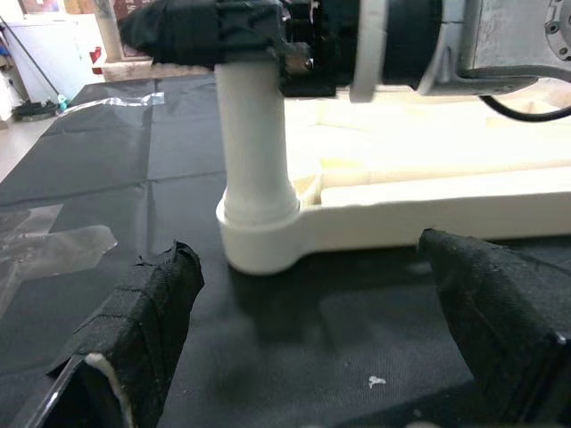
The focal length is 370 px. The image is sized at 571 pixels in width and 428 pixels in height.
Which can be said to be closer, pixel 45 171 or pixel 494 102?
pixel 494 102

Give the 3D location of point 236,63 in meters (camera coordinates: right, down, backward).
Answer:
(-0.023, -0.069, -0.164)

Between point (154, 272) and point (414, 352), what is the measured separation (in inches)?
5.74

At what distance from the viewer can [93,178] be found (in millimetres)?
382

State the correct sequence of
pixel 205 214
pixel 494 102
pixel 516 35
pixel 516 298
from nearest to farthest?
pixel 516 298
pixel 516 35
pixel 494 102
pixel 205 214

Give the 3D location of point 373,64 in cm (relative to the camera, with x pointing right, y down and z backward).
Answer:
(3.7, -6.5, -15.6)

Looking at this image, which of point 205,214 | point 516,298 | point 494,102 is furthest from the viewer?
point 205,214

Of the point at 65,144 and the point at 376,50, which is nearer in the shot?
the point at 376,50

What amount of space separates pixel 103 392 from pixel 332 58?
0.15 metres

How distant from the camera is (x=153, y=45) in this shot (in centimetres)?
15.0

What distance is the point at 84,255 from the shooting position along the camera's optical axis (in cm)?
26.5

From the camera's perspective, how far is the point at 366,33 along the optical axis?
0.15 m

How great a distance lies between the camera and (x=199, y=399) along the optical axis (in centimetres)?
16.4

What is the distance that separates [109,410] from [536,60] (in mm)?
189

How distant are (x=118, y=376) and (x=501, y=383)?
2.78 inches

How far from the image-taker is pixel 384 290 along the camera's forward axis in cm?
21.8

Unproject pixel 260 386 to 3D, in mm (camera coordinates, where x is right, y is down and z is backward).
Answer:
(-13, 81, -168)

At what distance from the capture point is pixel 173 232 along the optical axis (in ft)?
0.94

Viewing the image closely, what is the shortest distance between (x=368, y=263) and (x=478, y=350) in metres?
0.16

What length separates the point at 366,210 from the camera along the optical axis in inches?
9.18

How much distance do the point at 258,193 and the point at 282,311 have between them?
0.07 meters

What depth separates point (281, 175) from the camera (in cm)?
21.3
